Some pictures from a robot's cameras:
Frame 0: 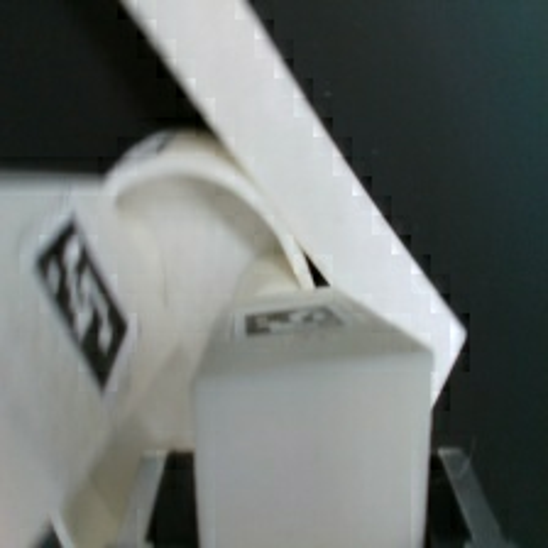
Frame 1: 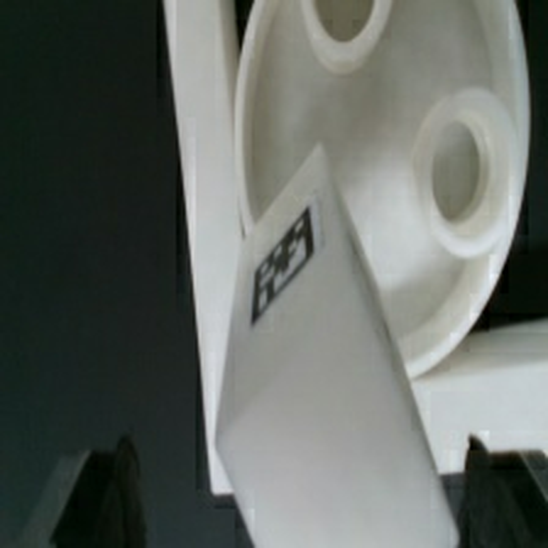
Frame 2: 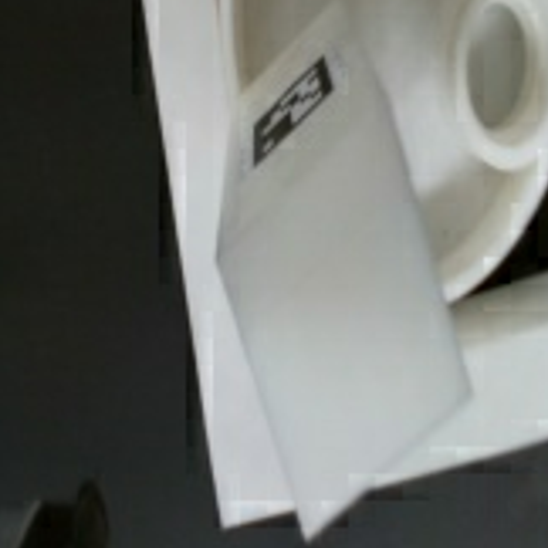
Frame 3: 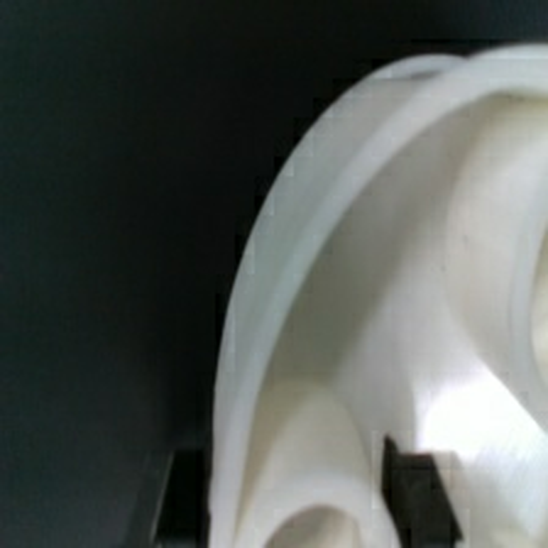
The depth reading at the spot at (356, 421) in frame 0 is 2.5 inches.
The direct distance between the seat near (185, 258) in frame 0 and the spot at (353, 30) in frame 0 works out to 3.1 inches.
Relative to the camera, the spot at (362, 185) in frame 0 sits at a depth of 6.1 inches.
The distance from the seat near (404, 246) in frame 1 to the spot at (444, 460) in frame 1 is 1.9 inches.
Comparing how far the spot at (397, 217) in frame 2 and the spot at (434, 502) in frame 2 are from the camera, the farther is the spot at (434, 502) in frame 2.
